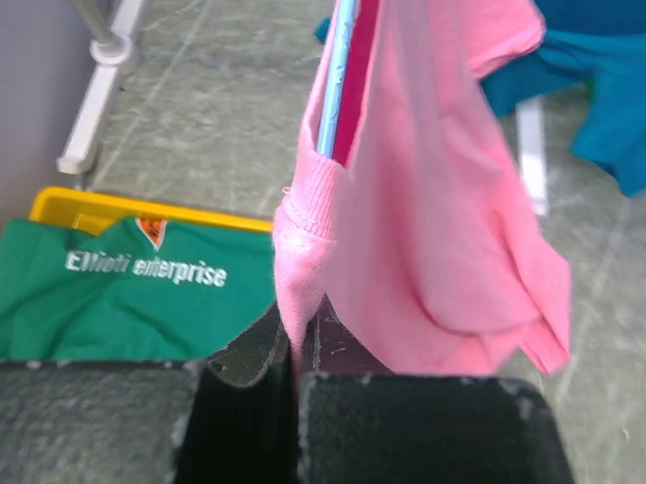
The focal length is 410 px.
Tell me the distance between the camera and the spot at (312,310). 10.7 centimetres
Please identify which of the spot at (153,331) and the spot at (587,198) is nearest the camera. the spot at (153,331)
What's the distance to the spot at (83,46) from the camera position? 57.1 centimetres
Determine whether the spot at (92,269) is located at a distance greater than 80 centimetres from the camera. no
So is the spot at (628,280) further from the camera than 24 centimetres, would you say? yes
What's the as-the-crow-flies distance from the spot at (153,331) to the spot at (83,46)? 42.6 centimetres
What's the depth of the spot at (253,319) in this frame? 44.7 centimetres
